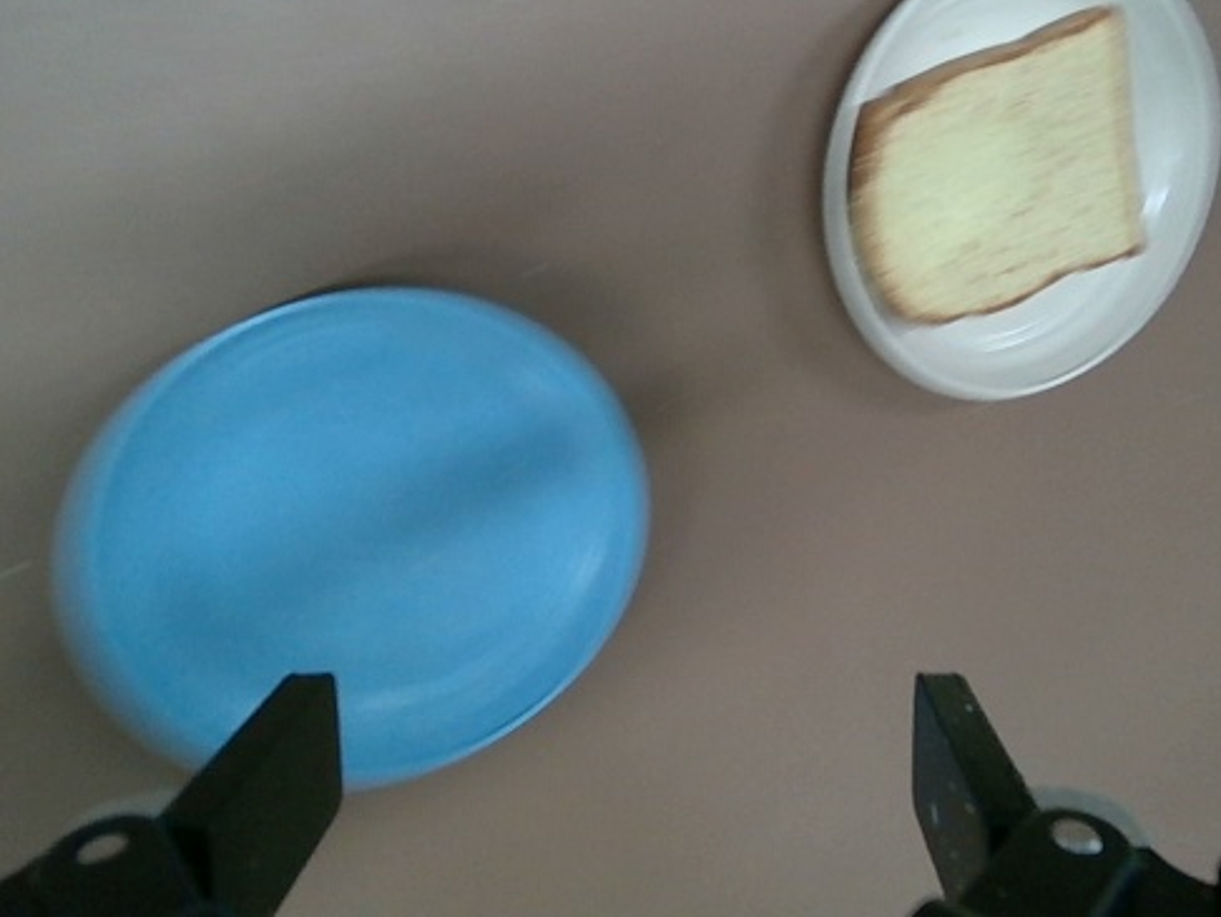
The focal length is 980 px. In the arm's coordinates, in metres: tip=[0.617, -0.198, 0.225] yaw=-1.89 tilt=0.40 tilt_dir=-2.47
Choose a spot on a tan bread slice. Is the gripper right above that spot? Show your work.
Tan bread slice: pixel (993, 164)
Going straight down, the gripper lands at: (467, 330)
Offset right in the image ≈ 0.229 m
Offset up in the image ≈ 0.047 m
Image right, in the arm's axes = (cos(yaw), sin(yaw)) = (cos(-1.89), sin(-1.89)) = (-0.314, -0.949)
Image up, in the arm's axes = (-sin(yaw), cos(yaw)) = (0.949, -0.314)
Move = offset right · image right + offset up · image up = 0.229 · (-0.314, -0.949) + 0.047 · (0.949, -0.314) = (-0.027, -0.232) m
Goal = tip + move = (0.617, -0.198) + (-0.027, -0.232) = (0.590, -0.430) m
Distance to move = √((-0.027)² + (-0.232)²) = 0.234 m
Lined up (within 0.02 m)? 0.234 ≥ 0.02, so no
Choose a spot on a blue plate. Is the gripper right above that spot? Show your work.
Blue plate: pixel (378, 488)
Going straight down, the gripper lands at: (467, 330)
Offset right in the image ≈ -0.038 m
Offset up in the image ≈ -0.062 m
Image right, in the arm's axes = (cos(yaw), sin(yaw)) = (cos(-1.89), sin(-1.89)) = (-0.314, -0.949)
Image up, in the arm's axes = (-sin(yaw), cos(yaw)) = (0.949, -0.314)
Move = offset right · image right + offset up · image up = -0.038 · (-0.314, -0.949) + (-0.062) · (0.949, -0.314) = (-0.047, 0.056) m
Goal = tip + move = (0.617, -0.198) + (-0.047, 0.056) = (0.570, -0.142) m
Distance to move = √((-0.047)² + 0.056²) = 0.073 m
Lined up (within 0.02 m)? 0.073 ≥ 0.02, so no
